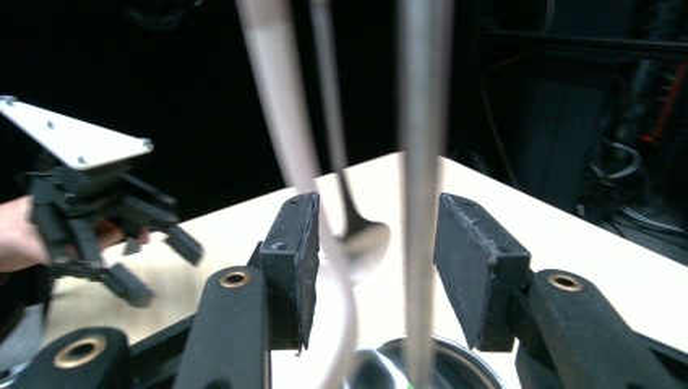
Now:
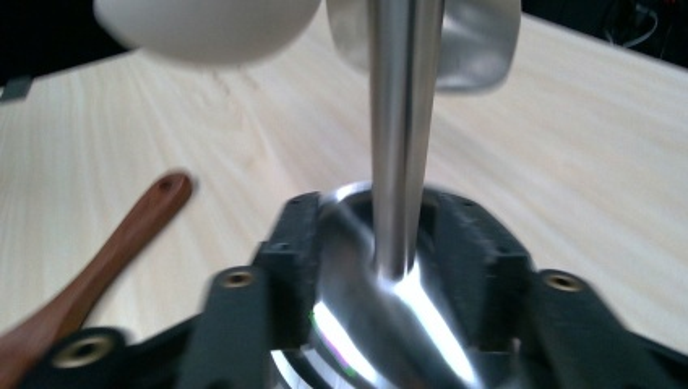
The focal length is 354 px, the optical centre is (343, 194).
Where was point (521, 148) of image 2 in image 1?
hidden
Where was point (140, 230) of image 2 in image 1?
hidden
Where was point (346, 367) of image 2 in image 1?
out of view
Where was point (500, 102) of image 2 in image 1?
hidden
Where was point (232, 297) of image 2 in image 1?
on the gripper
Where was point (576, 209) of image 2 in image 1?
hidden
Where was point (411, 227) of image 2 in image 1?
[424, 374]
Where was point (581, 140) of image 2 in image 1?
hidden
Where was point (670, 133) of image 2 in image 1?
[613, 293]
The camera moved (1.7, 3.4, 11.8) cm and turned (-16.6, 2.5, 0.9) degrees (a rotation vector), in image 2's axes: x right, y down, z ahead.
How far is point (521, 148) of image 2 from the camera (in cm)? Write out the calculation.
Match in image 1: hidden, so can't triangulate
Depth by eye ≈ 25.1 cm
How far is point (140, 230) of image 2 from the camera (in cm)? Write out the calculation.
Match in image 1: hidden, so can't triangulate
Depth by eye ≈ 20.6 cm
